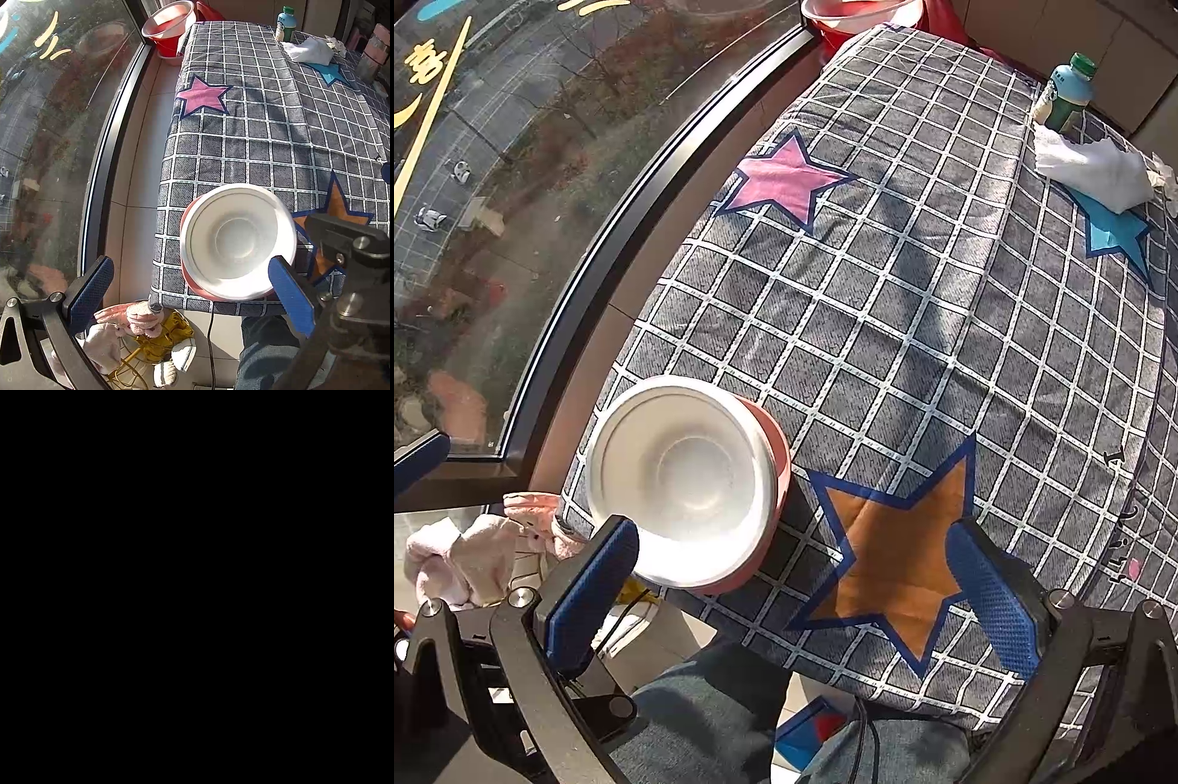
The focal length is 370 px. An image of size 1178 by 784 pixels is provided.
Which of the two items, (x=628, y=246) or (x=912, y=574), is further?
(x=628, y=246)

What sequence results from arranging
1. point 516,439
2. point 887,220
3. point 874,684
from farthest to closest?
point 516,439 → point 887,220 → point 874,684

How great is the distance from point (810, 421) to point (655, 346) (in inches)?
5.47

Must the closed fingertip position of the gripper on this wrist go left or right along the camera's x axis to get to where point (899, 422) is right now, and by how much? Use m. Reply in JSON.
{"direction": "right", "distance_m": 0.082}

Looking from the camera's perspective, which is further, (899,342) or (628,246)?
(628,246)

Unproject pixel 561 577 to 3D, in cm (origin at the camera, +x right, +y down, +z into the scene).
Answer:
(-5.1, 4.1, 6.6)

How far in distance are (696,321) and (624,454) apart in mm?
120

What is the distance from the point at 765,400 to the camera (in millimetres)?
281

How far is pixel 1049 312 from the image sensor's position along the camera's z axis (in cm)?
26.4

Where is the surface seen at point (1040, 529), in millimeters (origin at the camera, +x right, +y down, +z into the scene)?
(207, 109, 238)

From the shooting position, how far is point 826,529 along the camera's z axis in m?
0.260

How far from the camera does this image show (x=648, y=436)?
0.246 meters

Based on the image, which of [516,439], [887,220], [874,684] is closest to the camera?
[874,684]

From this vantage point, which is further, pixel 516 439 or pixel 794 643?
pixel 516 439

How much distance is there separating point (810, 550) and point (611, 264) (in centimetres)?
70.3

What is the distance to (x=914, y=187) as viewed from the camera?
0.295 metres

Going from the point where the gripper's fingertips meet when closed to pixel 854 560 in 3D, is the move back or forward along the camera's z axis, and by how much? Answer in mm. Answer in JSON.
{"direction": "forward", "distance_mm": 126}

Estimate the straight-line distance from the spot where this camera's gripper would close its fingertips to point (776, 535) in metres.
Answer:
0.151

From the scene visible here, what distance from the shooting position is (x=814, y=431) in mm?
274

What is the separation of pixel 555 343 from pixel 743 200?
60.0 cm

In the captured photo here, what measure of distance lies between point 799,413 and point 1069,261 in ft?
0.982

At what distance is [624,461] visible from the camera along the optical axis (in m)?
0.239

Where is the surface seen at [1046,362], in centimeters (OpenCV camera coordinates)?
(21.8, -2.7, 25.8)

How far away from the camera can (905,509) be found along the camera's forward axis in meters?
0.255

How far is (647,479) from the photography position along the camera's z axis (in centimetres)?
25.0

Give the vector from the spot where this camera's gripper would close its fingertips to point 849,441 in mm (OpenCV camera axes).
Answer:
(44, -7, 142)

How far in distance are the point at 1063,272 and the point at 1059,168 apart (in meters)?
0.135
